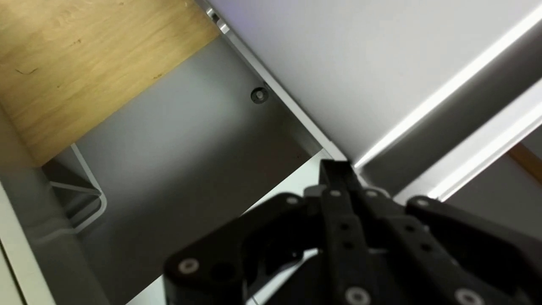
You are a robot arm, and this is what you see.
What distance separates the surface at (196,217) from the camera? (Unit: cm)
Maybe 102.1 cm.
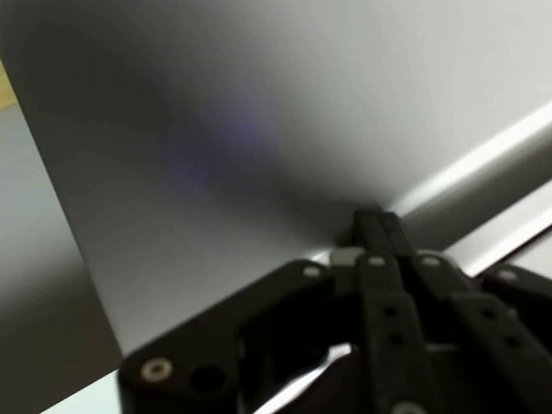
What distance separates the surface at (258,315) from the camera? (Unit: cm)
Maybe 10.6 cm.
